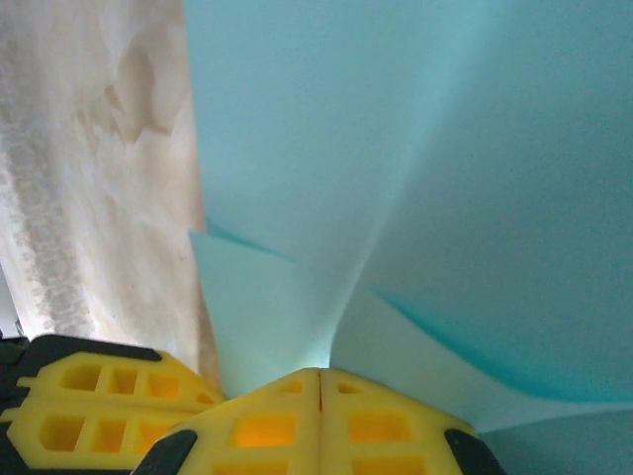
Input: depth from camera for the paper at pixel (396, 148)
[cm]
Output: 6.4 centimeters
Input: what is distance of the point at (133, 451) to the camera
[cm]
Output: 10.4 centimeters
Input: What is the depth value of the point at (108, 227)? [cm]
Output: 17.4 centimeters
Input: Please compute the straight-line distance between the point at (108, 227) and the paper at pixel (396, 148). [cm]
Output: 15.4 centimeters
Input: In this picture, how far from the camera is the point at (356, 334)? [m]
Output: 0.083 meters
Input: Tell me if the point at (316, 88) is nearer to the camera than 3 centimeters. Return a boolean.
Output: false
